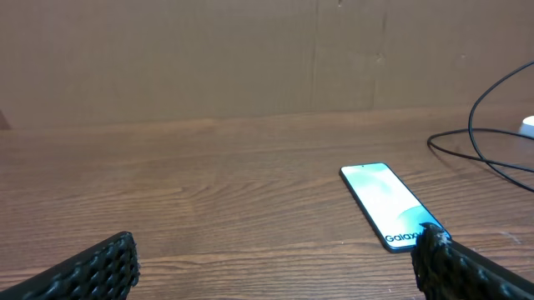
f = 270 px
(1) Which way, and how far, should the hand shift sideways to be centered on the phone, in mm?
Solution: right: 157 millimeters
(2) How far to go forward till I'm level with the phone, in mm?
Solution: 193 millimeters
